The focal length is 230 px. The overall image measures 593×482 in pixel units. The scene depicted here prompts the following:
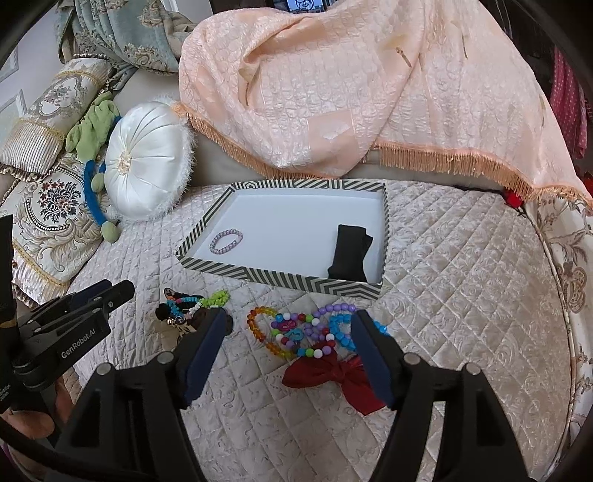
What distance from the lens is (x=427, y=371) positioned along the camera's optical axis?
63 millimetres

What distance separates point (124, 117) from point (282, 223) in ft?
1.973

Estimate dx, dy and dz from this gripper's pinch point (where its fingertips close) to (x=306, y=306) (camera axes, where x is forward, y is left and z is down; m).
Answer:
(0.155, -0.024, 0.031)

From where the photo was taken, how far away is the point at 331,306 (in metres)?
0.268

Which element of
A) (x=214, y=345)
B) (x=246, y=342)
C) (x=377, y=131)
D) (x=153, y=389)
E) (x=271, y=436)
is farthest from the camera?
(x=377, y=131)

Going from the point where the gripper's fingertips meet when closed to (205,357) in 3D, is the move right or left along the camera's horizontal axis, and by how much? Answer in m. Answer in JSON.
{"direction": "left", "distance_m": 0.035}

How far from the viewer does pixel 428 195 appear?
0.381 metres

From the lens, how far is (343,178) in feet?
1.588

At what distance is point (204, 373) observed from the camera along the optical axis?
0.256ft

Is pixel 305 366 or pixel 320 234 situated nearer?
pixel 305 366

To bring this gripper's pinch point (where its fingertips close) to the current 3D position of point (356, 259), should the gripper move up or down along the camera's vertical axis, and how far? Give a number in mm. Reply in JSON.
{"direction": "up", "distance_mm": 29}

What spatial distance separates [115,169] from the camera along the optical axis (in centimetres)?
51.5

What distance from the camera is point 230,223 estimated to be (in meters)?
0.442

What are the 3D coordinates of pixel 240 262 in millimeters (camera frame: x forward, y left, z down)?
(359, 74, 15)

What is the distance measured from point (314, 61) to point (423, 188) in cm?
37.1

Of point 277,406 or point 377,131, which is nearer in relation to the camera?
point 277,406

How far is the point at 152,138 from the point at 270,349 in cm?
56.6

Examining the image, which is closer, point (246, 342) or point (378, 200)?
point (246, 342)

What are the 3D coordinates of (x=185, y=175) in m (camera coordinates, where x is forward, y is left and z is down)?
(0.508, 0.255, -0.197)

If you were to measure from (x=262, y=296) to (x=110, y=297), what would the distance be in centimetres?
20.3

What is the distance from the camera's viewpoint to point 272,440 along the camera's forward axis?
0.170m

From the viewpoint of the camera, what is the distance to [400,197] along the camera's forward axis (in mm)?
392

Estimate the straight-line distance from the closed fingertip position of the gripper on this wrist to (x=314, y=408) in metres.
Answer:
0.136

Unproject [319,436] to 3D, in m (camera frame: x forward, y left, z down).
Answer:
(0.165, -0.032, 0.178)

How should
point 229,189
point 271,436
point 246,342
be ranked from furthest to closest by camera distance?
point 229,189
point 246,342
point 271,436

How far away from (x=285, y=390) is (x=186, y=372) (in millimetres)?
178

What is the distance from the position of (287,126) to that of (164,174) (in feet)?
1.063
